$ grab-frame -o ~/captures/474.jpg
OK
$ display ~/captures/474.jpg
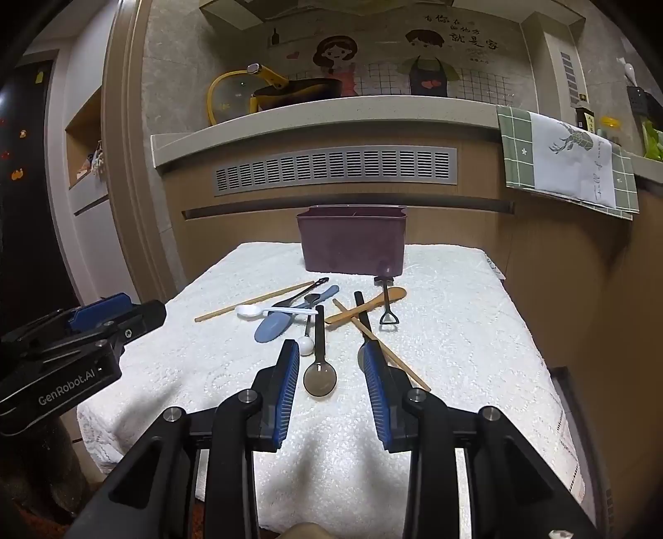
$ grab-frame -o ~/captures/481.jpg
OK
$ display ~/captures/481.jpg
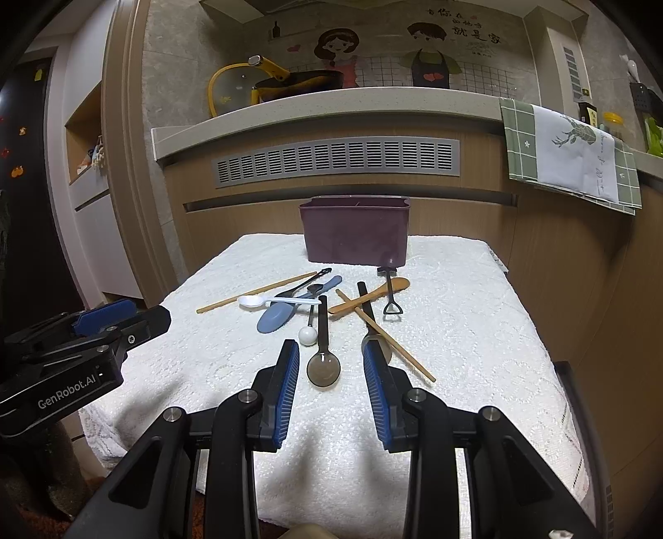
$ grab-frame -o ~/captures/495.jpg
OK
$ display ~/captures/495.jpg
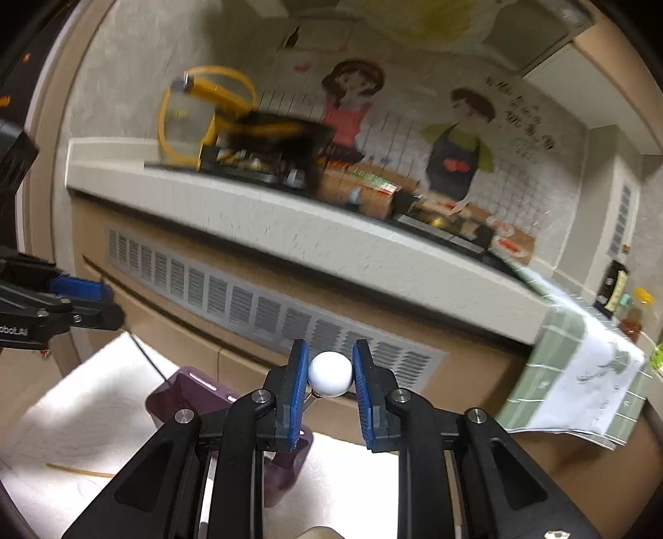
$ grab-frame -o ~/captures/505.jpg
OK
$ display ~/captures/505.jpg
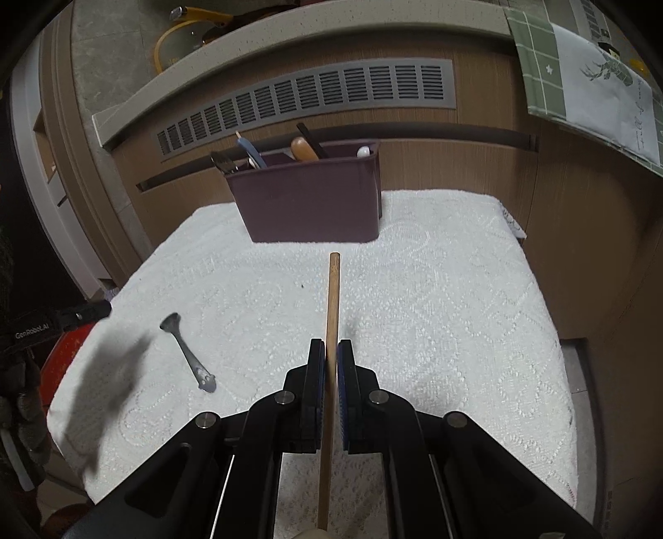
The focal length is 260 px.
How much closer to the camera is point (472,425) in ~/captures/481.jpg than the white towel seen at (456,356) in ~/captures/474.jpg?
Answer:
19.0 cm.
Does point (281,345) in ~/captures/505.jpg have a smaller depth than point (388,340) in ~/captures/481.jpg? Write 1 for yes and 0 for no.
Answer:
1
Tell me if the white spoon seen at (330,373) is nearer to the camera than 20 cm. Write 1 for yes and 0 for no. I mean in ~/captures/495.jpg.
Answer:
1
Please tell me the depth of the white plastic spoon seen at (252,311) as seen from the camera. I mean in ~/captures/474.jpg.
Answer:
35.8 cm.
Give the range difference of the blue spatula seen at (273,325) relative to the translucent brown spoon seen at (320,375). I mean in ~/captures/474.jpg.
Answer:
7.6 cm.
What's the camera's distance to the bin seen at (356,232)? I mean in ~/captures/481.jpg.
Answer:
41.9 cm.
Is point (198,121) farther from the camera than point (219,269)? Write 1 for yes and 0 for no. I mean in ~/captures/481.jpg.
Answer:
1
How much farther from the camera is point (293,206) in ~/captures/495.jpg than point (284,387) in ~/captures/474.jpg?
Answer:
14.6 cm.
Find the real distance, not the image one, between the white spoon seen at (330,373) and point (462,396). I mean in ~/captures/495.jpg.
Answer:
28.6 cm.
